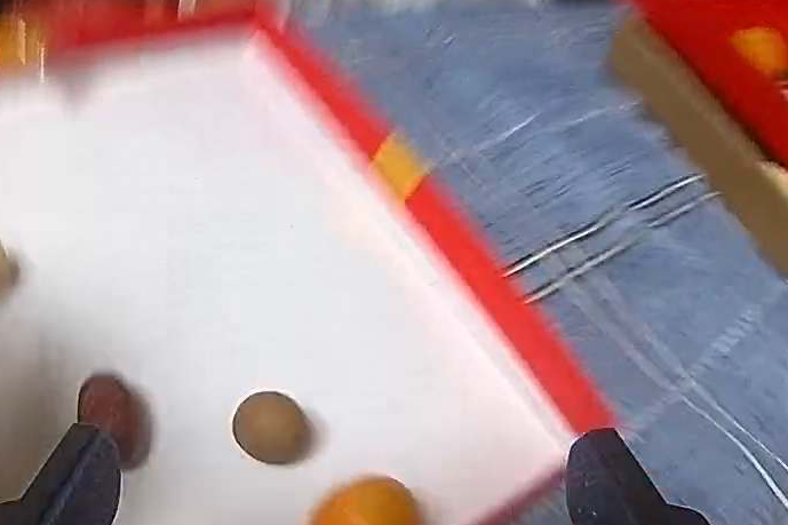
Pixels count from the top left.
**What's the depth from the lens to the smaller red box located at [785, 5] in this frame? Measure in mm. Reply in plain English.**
The camera depth at the smaller red box located at [785, 5] is 512 mm.

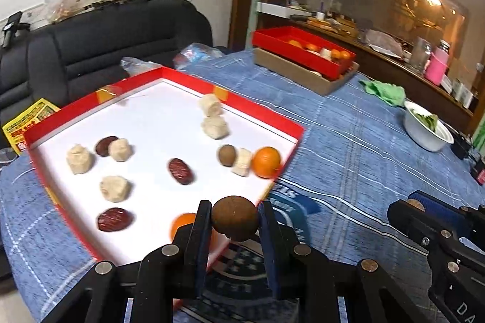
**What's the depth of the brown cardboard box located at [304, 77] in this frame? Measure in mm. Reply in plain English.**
The camera depth at the brown cardboard box located at [304, 77] is 442 mm.

